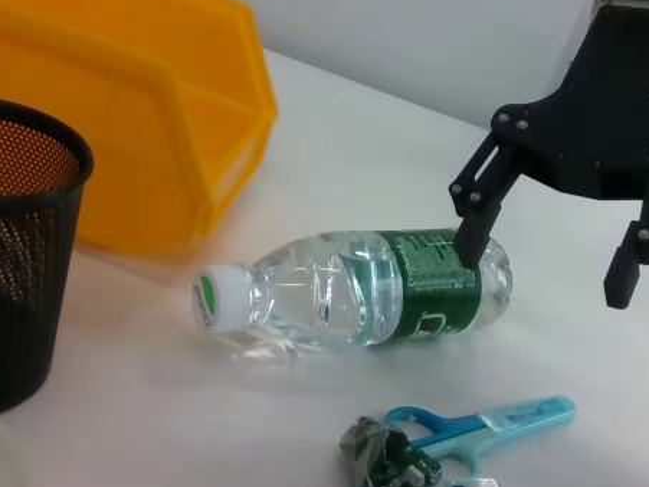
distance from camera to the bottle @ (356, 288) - 0.43 m
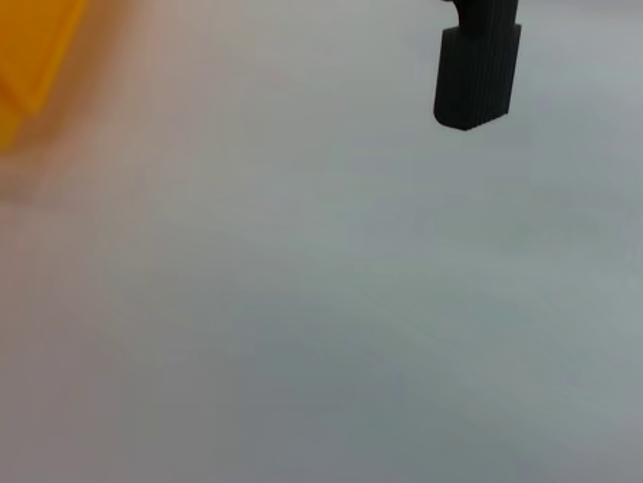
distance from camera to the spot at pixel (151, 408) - 0.23 m
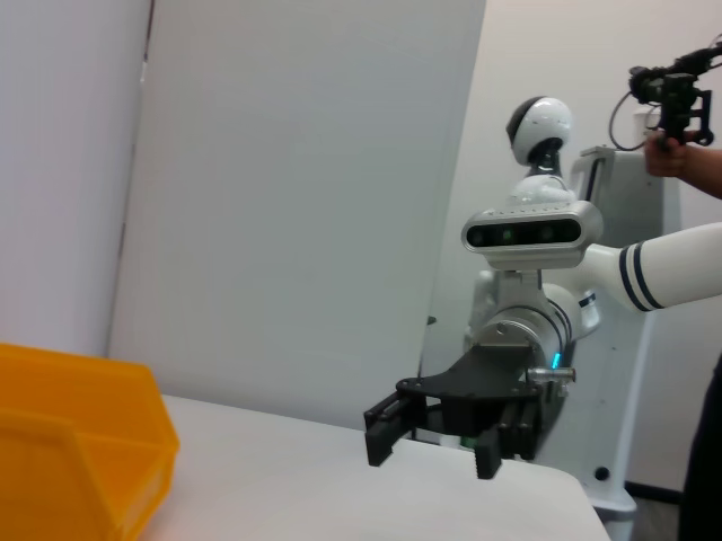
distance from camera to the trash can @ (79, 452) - 0.41 m
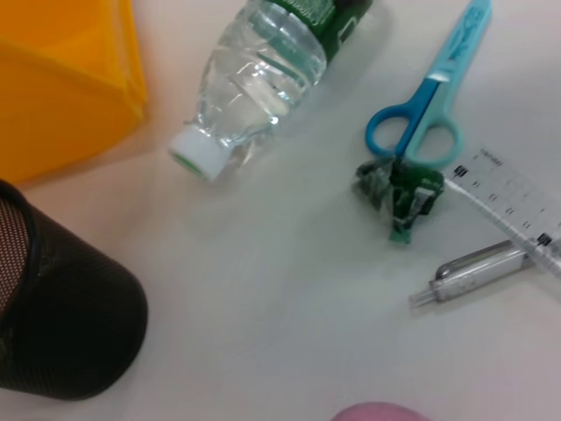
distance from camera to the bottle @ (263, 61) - 0.29 m
